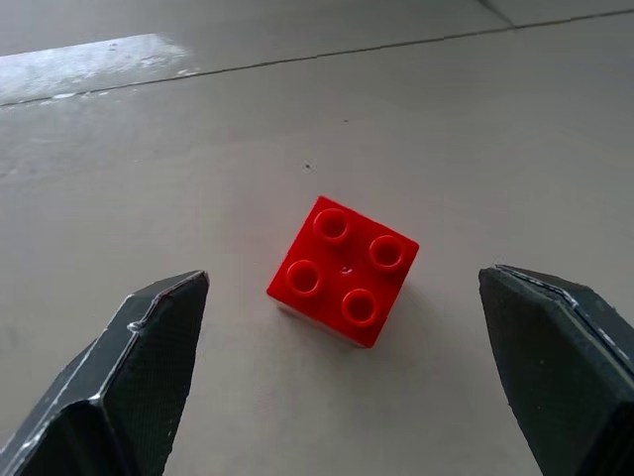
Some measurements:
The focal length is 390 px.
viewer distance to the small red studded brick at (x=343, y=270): 106 millimetres
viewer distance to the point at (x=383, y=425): 116 millimetres
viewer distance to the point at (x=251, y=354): 125 millimetres
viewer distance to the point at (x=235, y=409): 120 millimetres
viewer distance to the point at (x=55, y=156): 146 millimetres
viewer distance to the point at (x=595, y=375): 61 millimetres
